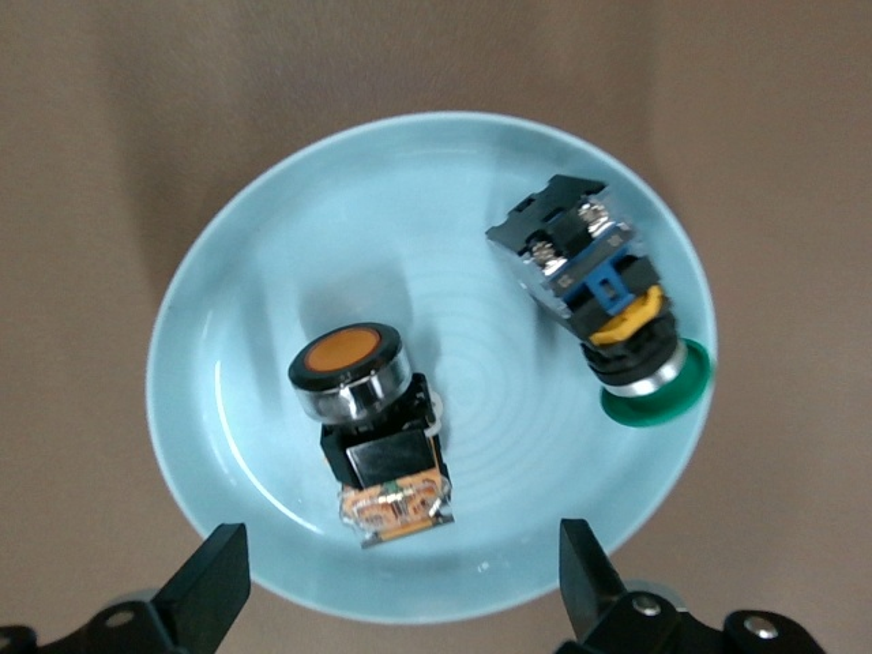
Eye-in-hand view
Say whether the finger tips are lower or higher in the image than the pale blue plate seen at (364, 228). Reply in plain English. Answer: In the image, the finger tips appear lower than the pale blue plate seen at (364, 228).
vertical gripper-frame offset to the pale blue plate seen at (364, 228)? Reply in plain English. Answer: Roughly 94 mm up.
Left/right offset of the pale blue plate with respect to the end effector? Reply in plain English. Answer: For the pale blue plate: 13 mm to the left.
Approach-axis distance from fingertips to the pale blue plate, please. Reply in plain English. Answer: Approx. 7 mm.
